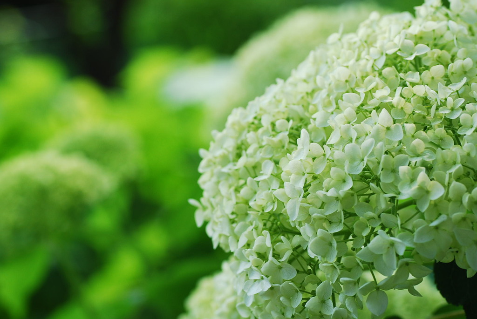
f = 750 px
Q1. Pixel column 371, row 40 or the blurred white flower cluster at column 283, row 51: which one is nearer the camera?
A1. pixel column 371, row 40

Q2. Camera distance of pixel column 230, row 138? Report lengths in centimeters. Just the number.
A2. 33.8

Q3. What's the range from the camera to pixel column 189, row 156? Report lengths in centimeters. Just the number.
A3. 58.3

